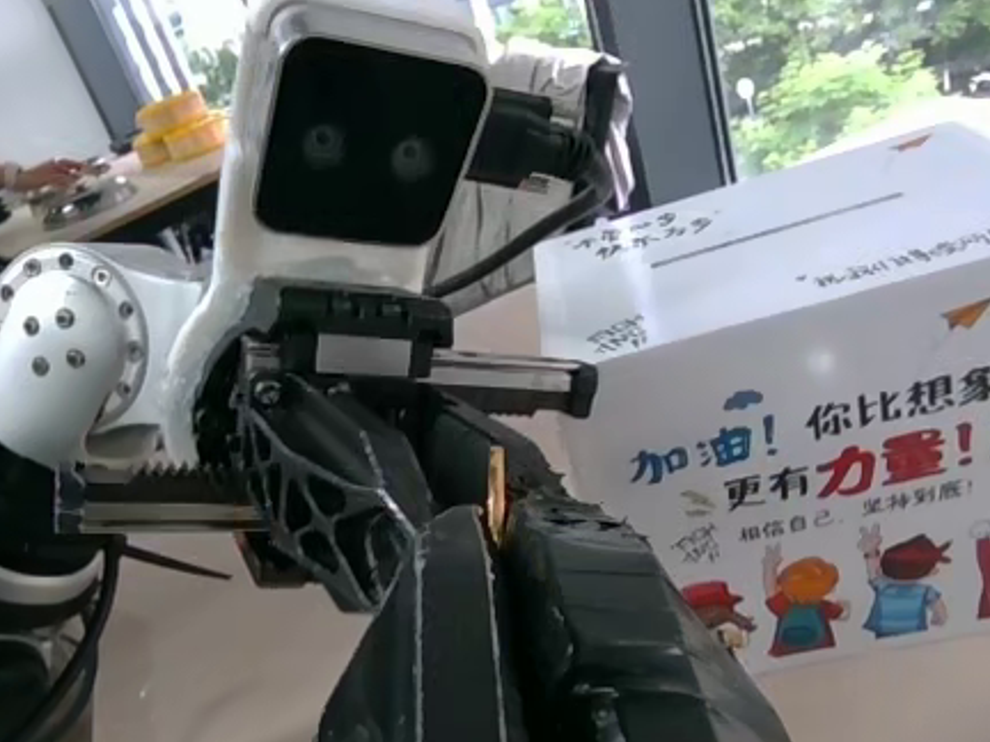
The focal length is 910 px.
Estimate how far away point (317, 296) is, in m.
0.171
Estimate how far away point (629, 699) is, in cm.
6.1
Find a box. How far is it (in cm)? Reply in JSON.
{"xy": [862, 351], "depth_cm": 26.7}
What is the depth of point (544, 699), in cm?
6.6
